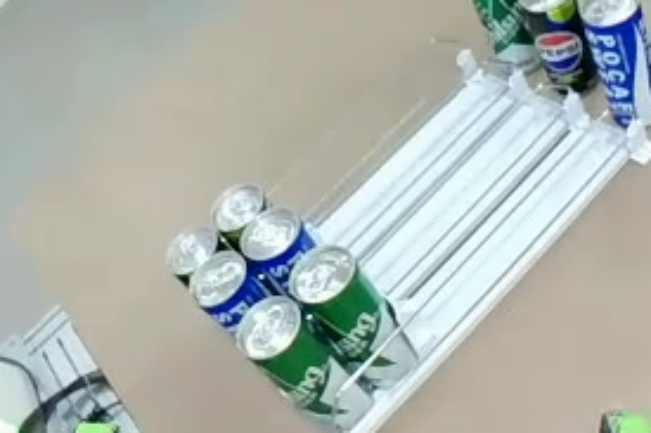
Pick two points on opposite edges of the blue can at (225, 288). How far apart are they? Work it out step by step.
Physical span ≈ 4.4 cm
Opposite edges: (206, 309), (245, 267)
Span in the image = sqrt((245 - 206)^2 + (309 - 267)^2) = 57 px
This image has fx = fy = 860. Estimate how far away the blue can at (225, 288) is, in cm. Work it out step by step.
Depth = focal length * physical span / span in the image = 860 * 4.4 / 57 = 66.4 cm
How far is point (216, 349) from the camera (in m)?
0.807
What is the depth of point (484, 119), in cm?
85.7
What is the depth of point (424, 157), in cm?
85.6
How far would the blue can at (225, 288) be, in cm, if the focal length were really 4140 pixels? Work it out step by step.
Depth = focal length * physical span / span in the image = 4140 * 4.4 / 57 = 319.6 cm
